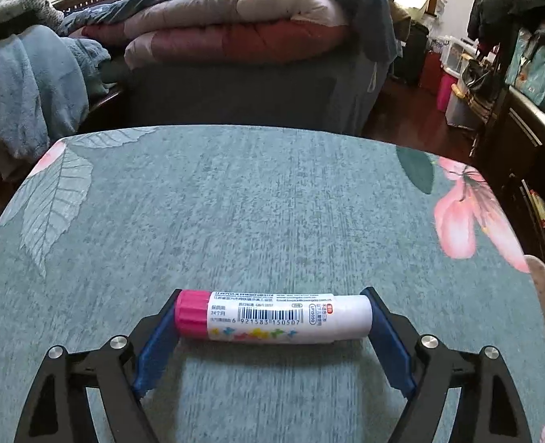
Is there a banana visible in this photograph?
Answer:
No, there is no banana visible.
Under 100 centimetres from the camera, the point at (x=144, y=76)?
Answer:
yes
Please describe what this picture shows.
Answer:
A gripper with black arms and blue tips holds a white tube with a pink end and a barcode over a grey-blue surface decorated with leaves and pink flowers, with folded fabrics and household clutter in the background.
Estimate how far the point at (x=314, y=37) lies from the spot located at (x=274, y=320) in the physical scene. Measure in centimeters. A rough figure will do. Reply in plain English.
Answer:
Taking depth into account, the spot located at (x=274, y=320) and the point at (x=314, y=37) are 40 centimetres apart.
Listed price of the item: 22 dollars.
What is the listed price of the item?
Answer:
22 dollars
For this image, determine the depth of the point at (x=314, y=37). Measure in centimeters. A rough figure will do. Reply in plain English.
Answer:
The range from the camera to the point at (x=314, y=37) is 31 centimetres.
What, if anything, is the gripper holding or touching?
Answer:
A white and pink tube or bottle
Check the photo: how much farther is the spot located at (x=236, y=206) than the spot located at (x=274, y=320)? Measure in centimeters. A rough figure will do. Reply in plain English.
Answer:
The distance from the camera to the spot located at (x=236, y=206) exceeds that to the spot located at (x=274, y=320) by 7 centimetres.
